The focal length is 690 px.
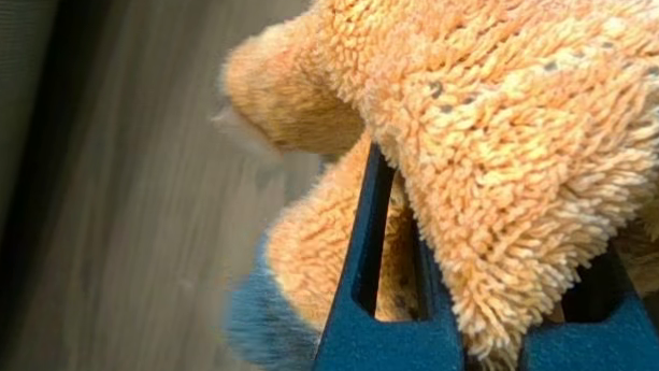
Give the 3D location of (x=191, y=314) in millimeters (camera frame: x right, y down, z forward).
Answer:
(-45, 42, 243)

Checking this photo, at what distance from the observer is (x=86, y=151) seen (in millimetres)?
312

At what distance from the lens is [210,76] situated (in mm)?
235

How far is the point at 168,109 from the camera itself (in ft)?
0.839

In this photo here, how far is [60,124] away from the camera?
1.102 feet

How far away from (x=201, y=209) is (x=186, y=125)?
0.099ft

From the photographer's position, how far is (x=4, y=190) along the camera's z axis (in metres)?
0.346

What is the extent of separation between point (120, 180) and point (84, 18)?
0.267ft

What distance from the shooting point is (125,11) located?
0.283 m

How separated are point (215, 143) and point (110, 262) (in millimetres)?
91

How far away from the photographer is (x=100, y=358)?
0.987 ft

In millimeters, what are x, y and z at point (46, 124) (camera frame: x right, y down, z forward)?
(-135, -30, 352)

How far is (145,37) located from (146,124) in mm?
33

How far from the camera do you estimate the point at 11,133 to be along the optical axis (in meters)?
0.323

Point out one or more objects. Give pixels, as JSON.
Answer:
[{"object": "cloth", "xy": [555, 65]}]
